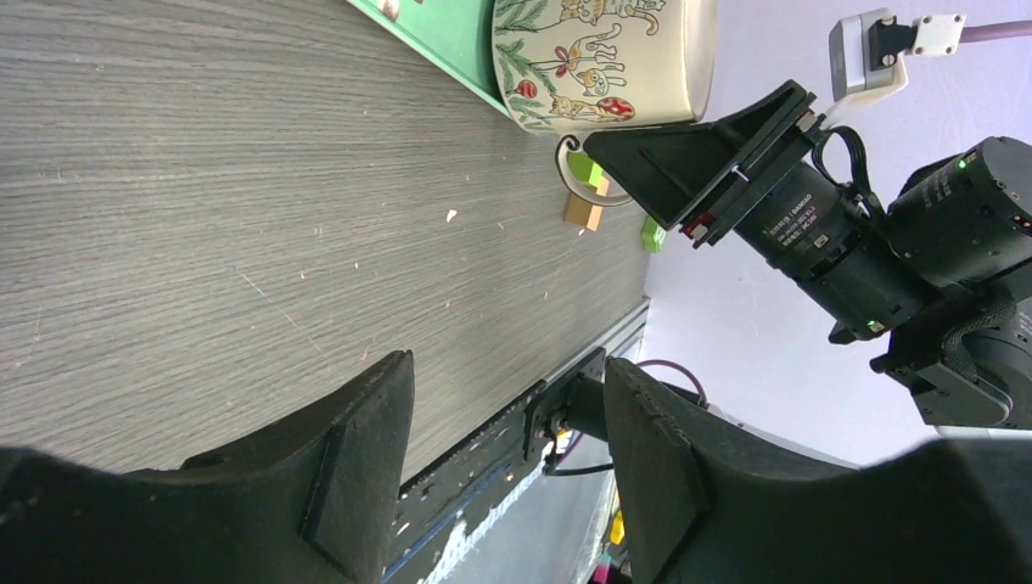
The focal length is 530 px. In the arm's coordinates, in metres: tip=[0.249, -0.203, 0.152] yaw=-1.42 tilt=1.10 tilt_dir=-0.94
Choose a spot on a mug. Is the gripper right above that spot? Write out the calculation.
Mug: pixel (604, 61)
Going straight down, the gripper lands at: (213, 265)
Error right in the image: about 0.183 m
Error up in the image: about 0.071 m
Image right, in the arm's axes = (cos(yaw), sin(yaw)) = (cos(-1.42), sin(-1.42)) = (0.150, -0.989)
Image up, in the arm's axes = (-sin(yaw), cos(yaw)) = (0.989, 0.150)
Move = error right * image right + error up * image up = 0.183 * (0.150, -0.989) + 0.071 * (0.989, 0.150) = (0.098, -0.170) m
Target = tip + move = (0.249, -0.203) + (0.098, -0.170) = (0.347, -0.373) m
Length of the move = sqrt(0.098^2 + (-0.170)^2) = 0.196 m
Lined up (within 0.02 m)? 0.196 >= 0.02, so no
